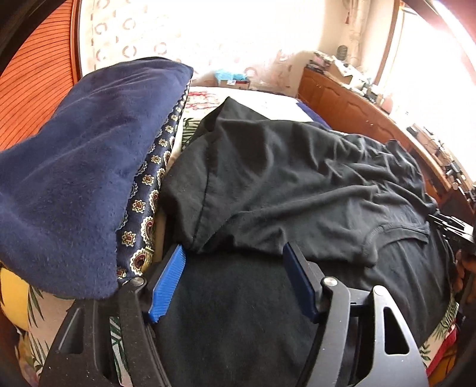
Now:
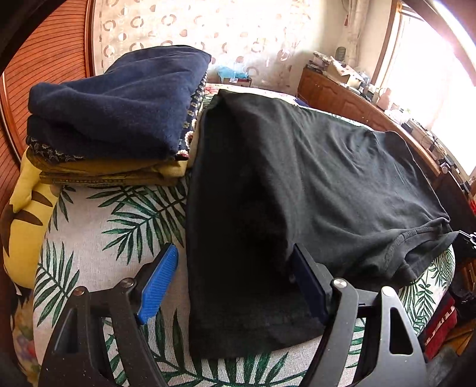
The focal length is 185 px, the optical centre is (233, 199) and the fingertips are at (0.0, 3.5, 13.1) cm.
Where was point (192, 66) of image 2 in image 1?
[145, 104]
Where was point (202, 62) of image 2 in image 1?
[171, 86]
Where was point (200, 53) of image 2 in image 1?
[174, 69]
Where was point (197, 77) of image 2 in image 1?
[153, 125]
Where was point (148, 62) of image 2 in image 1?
[90, 101]
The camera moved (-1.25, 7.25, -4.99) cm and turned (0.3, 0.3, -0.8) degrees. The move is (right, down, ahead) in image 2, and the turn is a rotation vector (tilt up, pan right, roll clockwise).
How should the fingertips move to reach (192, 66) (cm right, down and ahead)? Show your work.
Same point in image 1: (145, 104)
Lens distortion: large, but it mostly cancels out here
Without the rotation = (145, 104) rotated by (-0.3, -0.3, 0.8) degrees = (145, 104)
Disparity in x = 145 - 192 = -47 px
Pixels from centre = 145 - 233 = -88 px
Depth = (focal length * move right - pixels from centre * move ahead) / disparity = (185 * (-1.25) - (-88) * (-4.99)) / (-47) = (-231.25 - 439.12) / (-47) = -670.37 / (-47) = 14.3 cm
Right of the camera: about -4.0 cm
Down from the camera: about -13.1 cm
Offset = (right, down, depth) - fingertips = (-4.0, -13.1, 14.3) - (0.0, 3.5, 13.1) = (-4.0, -16.6, 1.2) cm
Would the fingertips close on that exact spot? no
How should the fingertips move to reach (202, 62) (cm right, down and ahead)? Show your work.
Same point in image 1: (171, 86)
Lens distortion: large, but it mostly cancels out here
Without the rotation = (171, 86) rotated by (-0.3, -0.3, 0.8) degrees = (172, 86)
Disparity in x = 172 - 202 = -30 px
Pixels from centre = 172 - 233 = -61 px
Depth = (focal length * move right - pixels from centre * move ahead) / disparity = (185 * (-1.25) - (-61) * (-4.99)) / (-30) = (-231.25 - 304.39) / (-30) = -535.64 / (-30) = 17.9 cm
Right of the camera: about -3.8 cm
Down from the camera: about -17.1 cm
Offset = (right, down, depth) - fingertips = (-3.8, -17.1, 17.9) - (0.0, 3.5, 13.1) = (-3.8, -20.6, 4.8) cm
Would the fingertips close on that exact spot? no
